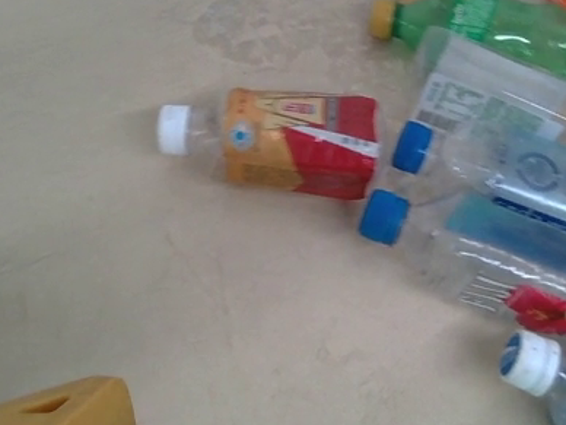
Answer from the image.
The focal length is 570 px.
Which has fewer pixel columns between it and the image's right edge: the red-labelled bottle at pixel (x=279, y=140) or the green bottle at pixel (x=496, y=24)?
the green bottle

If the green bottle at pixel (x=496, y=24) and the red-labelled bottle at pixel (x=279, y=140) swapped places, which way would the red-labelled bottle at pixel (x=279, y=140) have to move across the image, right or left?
right

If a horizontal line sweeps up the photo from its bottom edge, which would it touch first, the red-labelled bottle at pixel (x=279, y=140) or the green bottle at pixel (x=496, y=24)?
the red-labelled bottle

